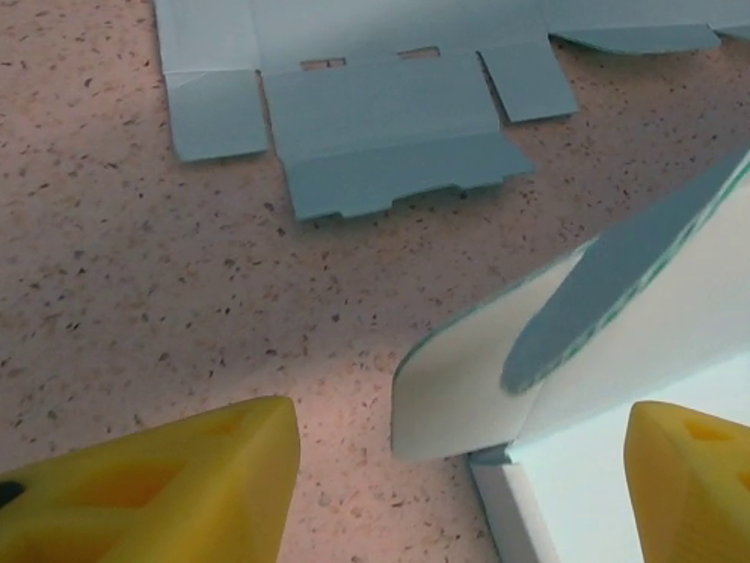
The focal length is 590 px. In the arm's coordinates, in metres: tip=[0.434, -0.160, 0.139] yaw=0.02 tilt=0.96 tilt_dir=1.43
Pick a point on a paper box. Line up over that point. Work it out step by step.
Paper box: at (706, 305)
Going straight down, the gripper lands at: (385, 472)
Error right in the image ≈ 0.072 m
Error up in the image ≈ 0.037 m
Image right, in the arm's axes = (cos(yaw), sin(yaw)) = (cos(0.02), sin(0.02)) = (1.000, 0.020)
Image up, in the arm's axes = (-sin(yaw), cos(yaw)) = (-0.020, 1.000)
Move = error right × image right + error up × image up = 0.072 × (1.000, 0.020) + 0.037 × (-0.020, 1.000) = (0.071, 0.038) m
Target = tip + move = (0.434, -0.160) + (0.071, 0.038) = (0.505, -0.122) m
Distance to move = √(0.071² + 0.038²) = 0.081 m
Lined up before the move (within 0.02 m)? 0.081 ≥ 0.02, so no
